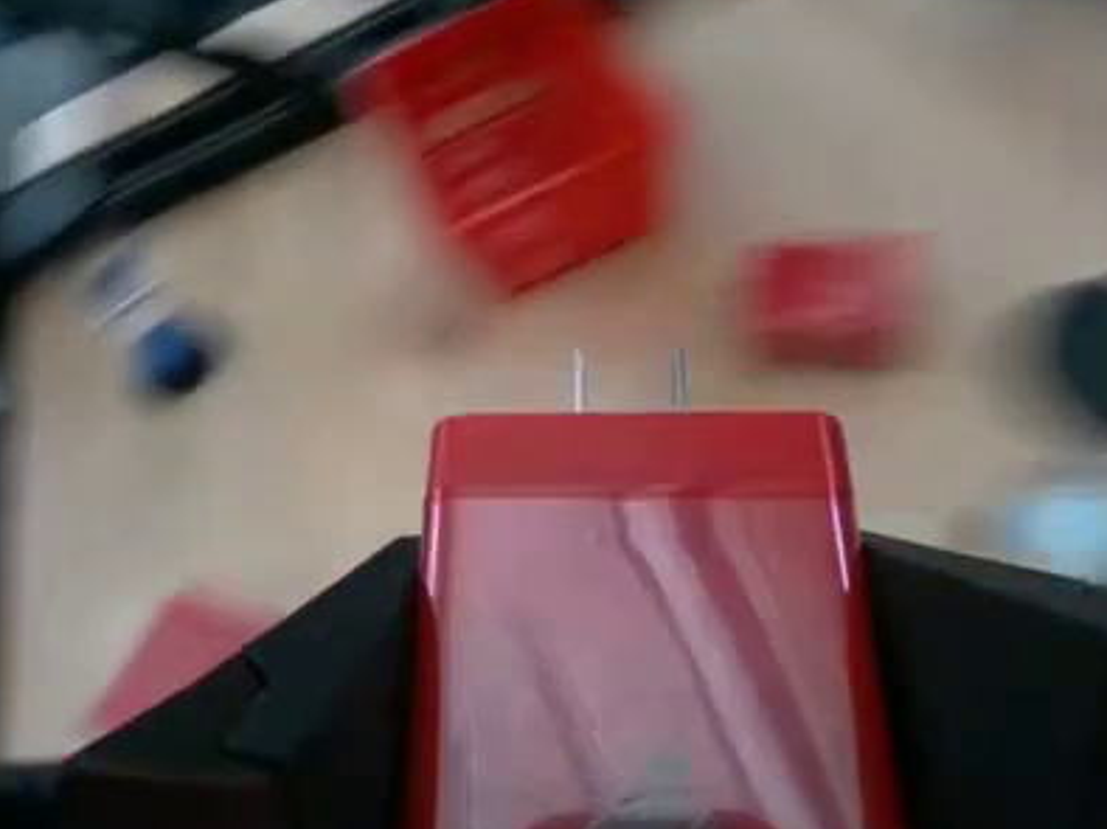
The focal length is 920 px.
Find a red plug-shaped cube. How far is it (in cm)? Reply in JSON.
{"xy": [833, 288], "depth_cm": 32.9}
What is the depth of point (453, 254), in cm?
36.9
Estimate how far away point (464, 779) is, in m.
0.08
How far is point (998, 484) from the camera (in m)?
0.30
